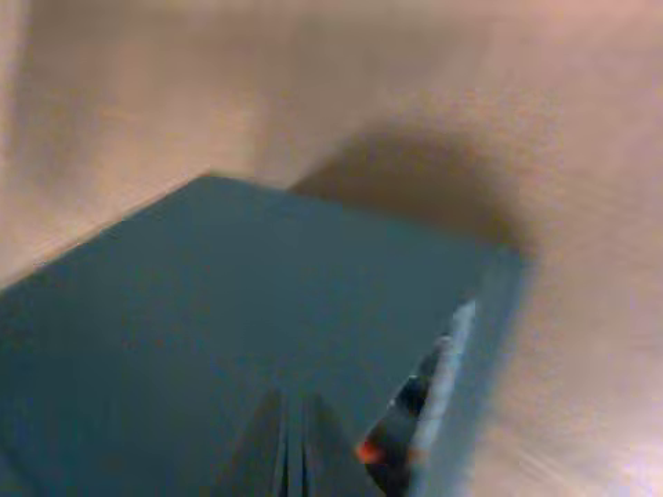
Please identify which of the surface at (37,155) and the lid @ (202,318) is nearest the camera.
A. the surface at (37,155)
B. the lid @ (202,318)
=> B
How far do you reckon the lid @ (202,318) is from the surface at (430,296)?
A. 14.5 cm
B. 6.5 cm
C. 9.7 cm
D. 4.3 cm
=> C
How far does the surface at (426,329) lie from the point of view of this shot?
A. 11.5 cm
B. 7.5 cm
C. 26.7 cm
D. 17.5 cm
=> D
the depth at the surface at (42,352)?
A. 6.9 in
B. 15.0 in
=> A
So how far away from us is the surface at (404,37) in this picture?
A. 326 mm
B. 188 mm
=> A
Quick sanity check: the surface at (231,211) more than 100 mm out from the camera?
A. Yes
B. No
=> A
